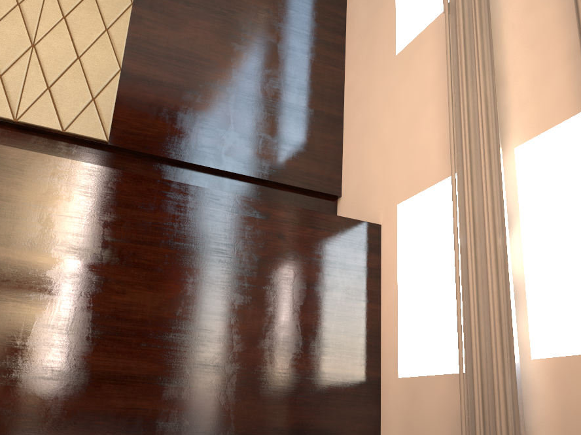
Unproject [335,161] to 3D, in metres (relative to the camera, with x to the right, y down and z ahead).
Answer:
(0.37, -0.47, 4.80)

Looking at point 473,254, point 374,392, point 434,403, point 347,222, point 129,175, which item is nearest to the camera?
point 473,254

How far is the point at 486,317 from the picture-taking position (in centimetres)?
287

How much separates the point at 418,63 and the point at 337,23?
1.48 metres

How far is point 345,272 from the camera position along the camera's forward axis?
3.83 m

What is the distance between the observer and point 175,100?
4.35m

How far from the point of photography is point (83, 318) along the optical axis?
308 centimetres

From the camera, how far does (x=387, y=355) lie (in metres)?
3.70

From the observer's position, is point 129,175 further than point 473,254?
Yes

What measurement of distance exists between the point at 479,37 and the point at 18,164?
8.71ft

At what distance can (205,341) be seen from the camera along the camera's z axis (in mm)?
3318

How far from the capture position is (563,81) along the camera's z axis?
9.12 ft

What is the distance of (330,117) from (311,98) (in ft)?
0.72

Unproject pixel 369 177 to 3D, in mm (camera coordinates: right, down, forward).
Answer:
(588, -295, 4348)

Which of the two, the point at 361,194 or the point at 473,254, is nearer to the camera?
the point at 473,254

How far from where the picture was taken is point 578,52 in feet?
8.94

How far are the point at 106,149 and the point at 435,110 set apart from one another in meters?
2.27

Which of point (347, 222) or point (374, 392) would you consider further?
point (347, 222)

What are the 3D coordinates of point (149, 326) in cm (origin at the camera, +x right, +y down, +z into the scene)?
(-79, 61, 321)

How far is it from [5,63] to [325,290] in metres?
2.62

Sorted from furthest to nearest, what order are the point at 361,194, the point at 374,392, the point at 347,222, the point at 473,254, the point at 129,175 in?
1. the point at 361,194
2. the point at 347,222
3. the point at 374,392
4. the point at 129,175
5. the point at 473,254

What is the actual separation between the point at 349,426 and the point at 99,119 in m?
2.64

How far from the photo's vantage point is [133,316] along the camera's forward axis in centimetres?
319
